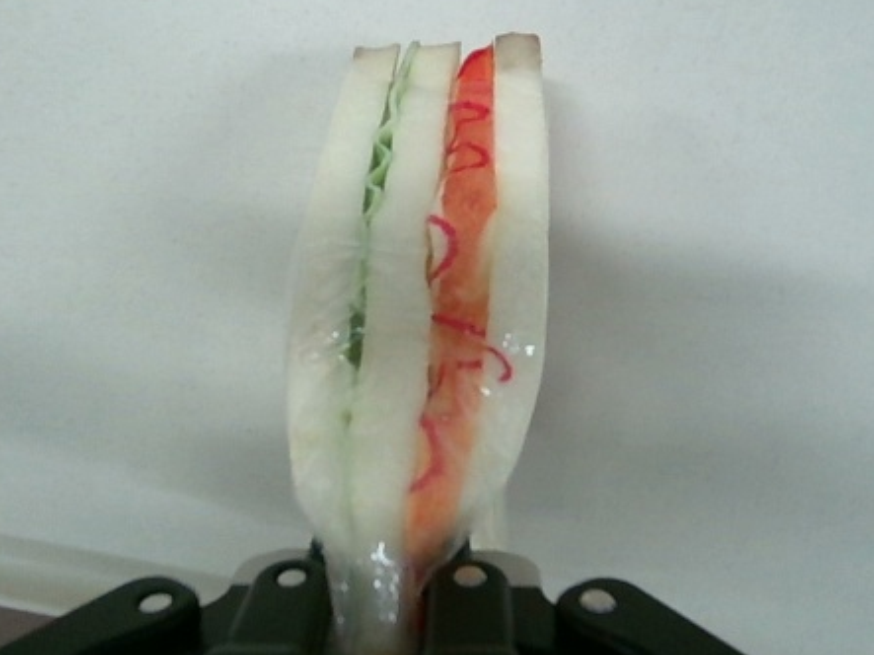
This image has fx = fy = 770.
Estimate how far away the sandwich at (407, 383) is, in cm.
14.4
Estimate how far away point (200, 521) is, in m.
0.256
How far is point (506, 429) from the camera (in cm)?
13.7
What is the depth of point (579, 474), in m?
0.254
